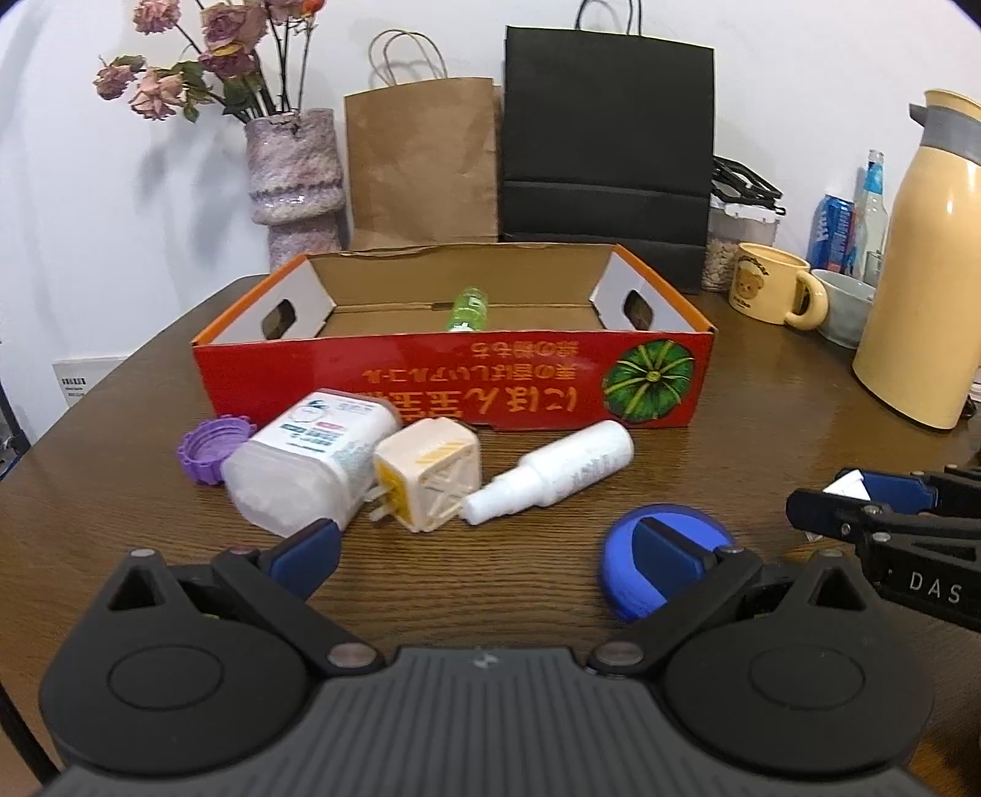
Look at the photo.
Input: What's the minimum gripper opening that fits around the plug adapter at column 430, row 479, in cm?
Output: 5.1
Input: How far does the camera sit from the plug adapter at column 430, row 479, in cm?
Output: 20.6
